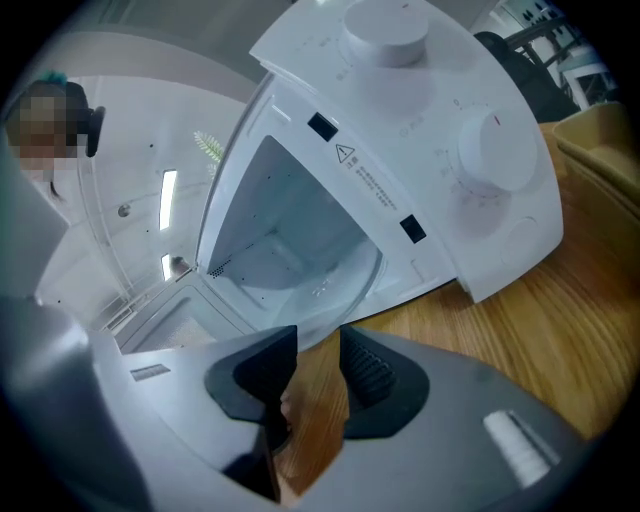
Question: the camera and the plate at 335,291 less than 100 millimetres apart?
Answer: No.

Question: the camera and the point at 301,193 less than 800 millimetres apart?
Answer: Yes.

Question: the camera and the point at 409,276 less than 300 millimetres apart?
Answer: Yes.

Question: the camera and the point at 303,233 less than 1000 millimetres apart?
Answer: Yes.

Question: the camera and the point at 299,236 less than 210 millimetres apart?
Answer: No.

